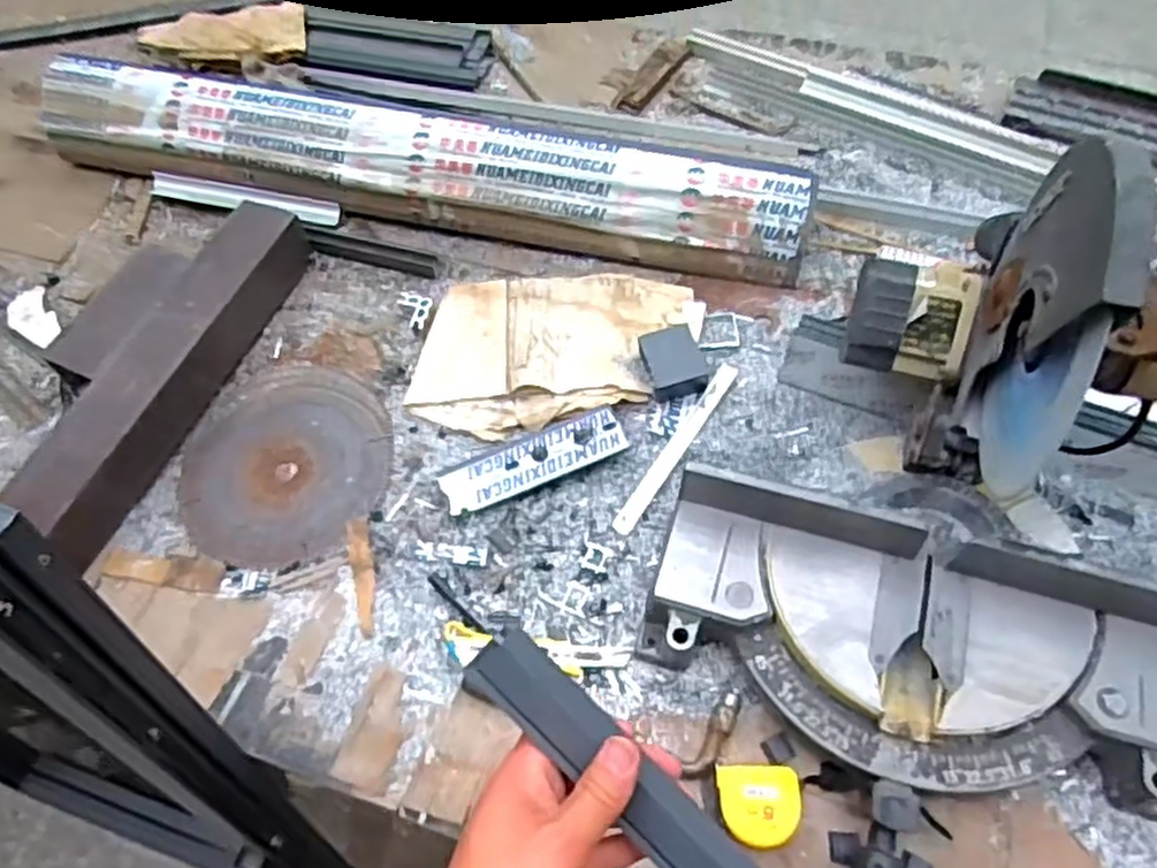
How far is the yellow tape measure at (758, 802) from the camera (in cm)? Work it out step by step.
Edges: (718, 805), (802, 805)
True span ≈ 7.3 cm
Apparent span = 802 - 718 = 84 px
Focal length ≈ 830 px
Depth = focal length · true span / apparent span = 830 · 7.3 / 84 = 72.1 cm
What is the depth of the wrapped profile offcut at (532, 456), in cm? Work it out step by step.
Edges: (445, 497), (622, 424)
True span ≈ 21.1 cm
Apparent span = √((622 - 445)² + (497 - 424)²) = 191 px
Depth = focal length · true span / apparent span = 830 · 21.1 / 191 = 91.7 cm
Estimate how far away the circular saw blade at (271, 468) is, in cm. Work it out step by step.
Edges: (180, 464), (392, 464)
True span ≈ 24.6 cm
Apparent span = 392 - 180 = 212 px
Depth = focal length · true span / apparent span = 830 · 24.6 / 212 = 96.3 cm
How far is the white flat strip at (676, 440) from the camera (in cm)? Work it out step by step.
Edges: (733, 365), (616, 534)
True span ≈ 22.9 cm
Apparent span = √((733 - 616)² + (534 - 365)²) = 206 px
Depth = focal length · true span / apparent span = 830 · 22.9 / 206 = 92.3 cm
